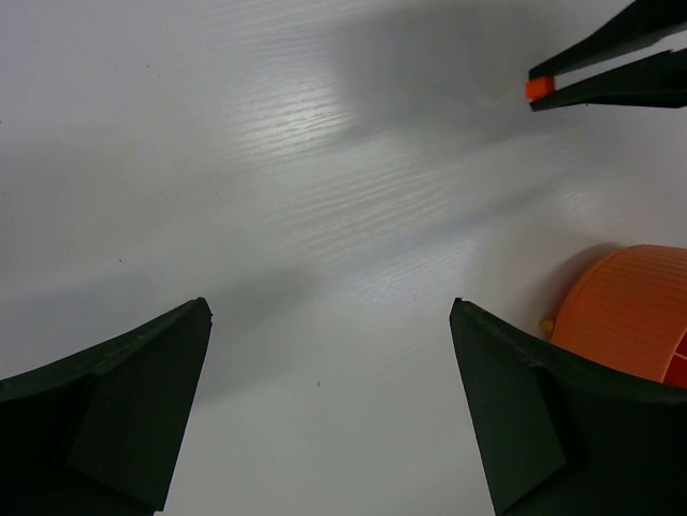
**Please report the distance between the lens and pixel (345, 18). (in millimeters) Answer in JSON.**
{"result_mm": 219}

**Depth of pixel (627, 263) from the viewer in millimeters? Answer in JSON.**
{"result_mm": 283}

**Report the depth value at pixel (185, 206). (in millimeters) Answer in JSON.**
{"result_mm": 211}

**Need depth of pixel (90, 254) from the camera. (in millimeters) Answer in JSON.**
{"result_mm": 201}

**Which of pixel (578, 62) and pixel (129, 383) is the camera farther from? Answer in JSON.**
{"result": "pixel (578, 62)"}

**i need the depth for pixel (597, 97)
(in millimeters) Answer in JSON.**
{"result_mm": 216}

**Give me the direct distance from pixel (578, 62) to pixel (185, 206). (in millimeters) Answer in JSON.**
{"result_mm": 213}

